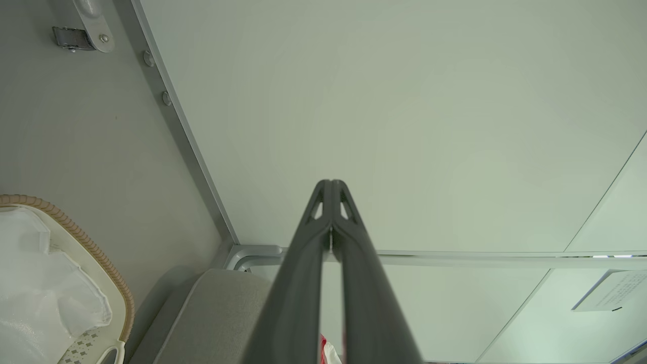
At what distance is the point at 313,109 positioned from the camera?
58.2 centimetres

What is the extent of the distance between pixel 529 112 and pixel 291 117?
1.735ft

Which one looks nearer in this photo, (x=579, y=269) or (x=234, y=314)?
(x=234, y=314)

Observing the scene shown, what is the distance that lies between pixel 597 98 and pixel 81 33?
3.298ft

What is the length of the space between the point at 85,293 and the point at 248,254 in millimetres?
587

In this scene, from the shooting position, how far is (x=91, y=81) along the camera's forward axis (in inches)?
18.07

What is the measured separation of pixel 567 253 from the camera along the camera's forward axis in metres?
0.747

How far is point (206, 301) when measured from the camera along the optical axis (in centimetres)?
59.3

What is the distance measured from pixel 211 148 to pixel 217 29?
0.987 ft

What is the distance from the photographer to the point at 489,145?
57.2 cm

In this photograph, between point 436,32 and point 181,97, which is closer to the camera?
point 436,32

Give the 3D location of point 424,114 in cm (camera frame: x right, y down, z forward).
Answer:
(22.8, -13.4, 55.4)

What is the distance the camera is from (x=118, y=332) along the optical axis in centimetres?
37.3

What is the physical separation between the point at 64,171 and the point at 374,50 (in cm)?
62.1

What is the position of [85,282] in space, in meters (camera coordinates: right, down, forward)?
(-0.359, 0.165, 0.346)

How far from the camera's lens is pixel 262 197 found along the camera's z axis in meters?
0.755

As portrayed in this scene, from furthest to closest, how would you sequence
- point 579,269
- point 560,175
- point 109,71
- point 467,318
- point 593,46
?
1. point 467,318
2. point 579,269
3. point 560,175
4. point 109,71
5. point 593,46

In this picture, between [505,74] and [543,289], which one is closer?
[505,74]

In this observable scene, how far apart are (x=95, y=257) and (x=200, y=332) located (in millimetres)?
308

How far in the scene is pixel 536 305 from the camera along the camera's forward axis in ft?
2.948

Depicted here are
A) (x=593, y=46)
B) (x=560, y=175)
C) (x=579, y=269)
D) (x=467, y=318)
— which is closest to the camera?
(x=593, y=46)

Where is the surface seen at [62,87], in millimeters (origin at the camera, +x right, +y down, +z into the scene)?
(-466, -152, 407)

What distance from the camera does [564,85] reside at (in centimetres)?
47.4
